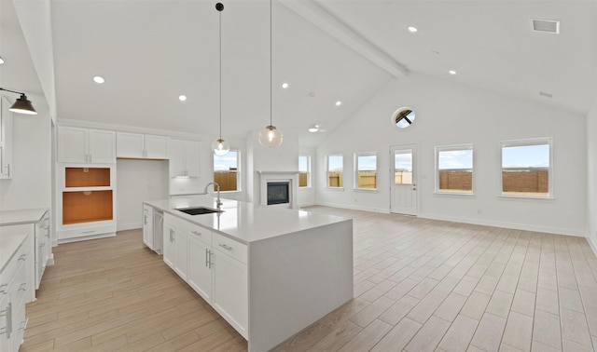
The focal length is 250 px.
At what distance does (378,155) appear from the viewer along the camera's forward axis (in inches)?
320

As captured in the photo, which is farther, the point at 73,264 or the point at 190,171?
the point at 190,171

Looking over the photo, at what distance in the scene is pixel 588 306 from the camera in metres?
2.44

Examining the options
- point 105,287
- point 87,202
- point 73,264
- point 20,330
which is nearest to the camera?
point 20,330

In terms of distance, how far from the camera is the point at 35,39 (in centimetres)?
230

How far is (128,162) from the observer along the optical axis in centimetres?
595

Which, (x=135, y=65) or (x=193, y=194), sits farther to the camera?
(x=193, y=194)

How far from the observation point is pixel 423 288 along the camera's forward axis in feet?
9.45

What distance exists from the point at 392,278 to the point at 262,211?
1.83 metres

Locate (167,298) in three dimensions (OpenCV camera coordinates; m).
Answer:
(-1.42, 1.33, 2.71)

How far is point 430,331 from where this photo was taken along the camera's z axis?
2.10 metres

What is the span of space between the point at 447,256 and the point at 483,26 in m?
3.18

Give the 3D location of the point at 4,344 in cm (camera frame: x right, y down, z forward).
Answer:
(-170, 97, 144)

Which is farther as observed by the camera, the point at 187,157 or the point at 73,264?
the point at 187,157

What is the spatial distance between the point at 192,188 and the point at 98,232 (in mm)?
2174

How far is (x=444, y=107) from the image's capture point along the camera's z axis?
6629 millimetres

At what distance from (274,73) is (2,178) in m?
4.66

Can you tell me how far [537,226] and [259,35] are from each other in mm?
6969

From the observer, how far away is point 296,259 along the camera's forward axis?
2.05 meters

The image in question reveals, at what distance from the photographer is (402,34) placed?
4180mm

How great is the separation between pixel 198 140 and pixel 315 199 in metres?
5.13

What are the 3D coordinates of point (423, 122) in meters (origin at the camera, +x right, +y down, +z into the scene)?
(3.51, -1.51, 7.05)

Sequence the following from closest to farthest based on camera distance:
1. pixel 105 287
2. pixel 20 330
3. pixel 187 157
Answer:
1. pixel 20 330
2. pixel 105 287
3. pixel 187 157
